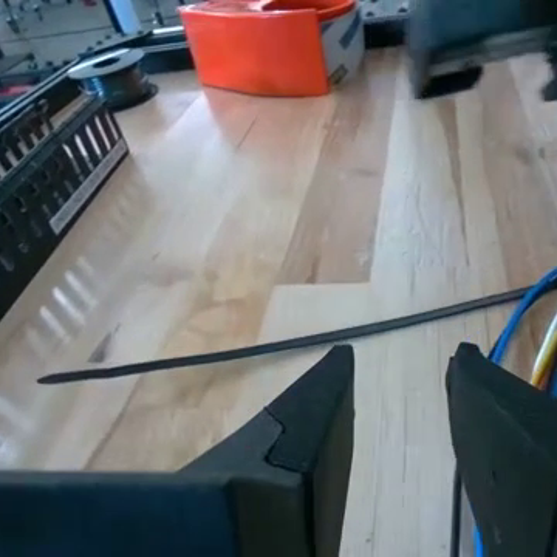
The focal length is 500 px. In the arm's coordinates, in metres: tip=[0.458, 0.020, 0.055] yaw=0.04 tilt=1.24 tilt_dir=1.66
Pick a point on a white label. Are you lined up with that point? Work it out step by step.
White label: pixel (59, 222)
Going straight down, the gripper lands at: (414, 509)
Gap right in the picture: about -0.191 m
Gap up in the picture: about 0.178 m
Picture right, in the arm's axes = (cos(yaw), sin(yaw)) = (cos(0.04), sin(0.04)) = (0.999, 0.040)
Picture up, in the arm's axes = (-sin(yaw), cos(yaw)) = (-0.040, 0.999)
Move = gap right * picture right + gap up * picture up = -0.191 * (0.999, 0.040) + 0.178 * (-0.040, 0.999) = (-0.198, 0.170) m
Target = tip + move = (0.458, 0.020) + (-0.198, 0.170) = (0.260, 0.190) m
Distance to move = sqrt((-0.198)^2 + 0.170^2) = 0.261 m
Lined up (within 0.02 m)? 0.261 >= 0.02, so no
